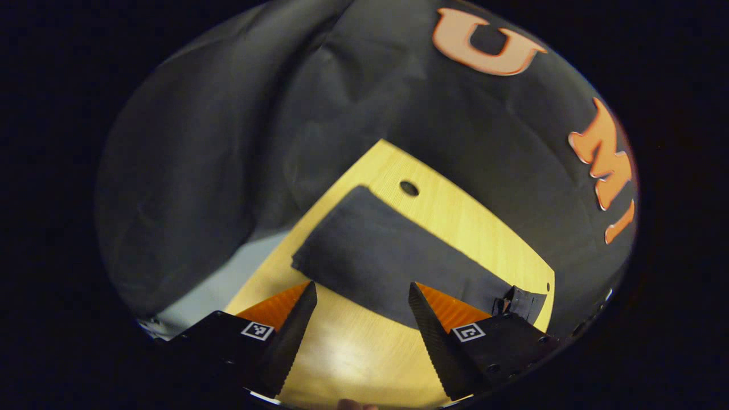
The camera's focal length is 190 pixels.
Question: Need the closer of the surface at (329, 79) and the surface at (402, 195) to the camera. Answer in a sentence.
Answer: Between the surface at (329, 79) and the surface at (402, 195), the one closer to the camera is the surface at (402, 195).

Question: What's the spatial distance between the surface at (359, 150) and the surface at (461, 229)? Report lengths in centimetres. Answer in a sentence.
Answer: The direct distance between the surface at (359, 150) and the surface at (461, 229) works out to 47.8 cm.

Question: Is the surface at (237, 319) less than 4 cm out from the lens? Reply YES or NO.
Answer: NO

Question: Find the distance between the surface at (265, 187) and the camera. Report lengths in centimetres. Answer in a sentence.
Answer: Along the camera's viewing axis, the surface at (265, 187) is 68.2 cm out.

Question: Compare the depth of the surface at (446, 248) and the surface at (359, 150); which is closer to the camera? Answer in a sentence.
Answer: From the camera's viewpoint, the closer of the surface at (446, 248) and the surface at (359, 150) is the surface at (446, 248).

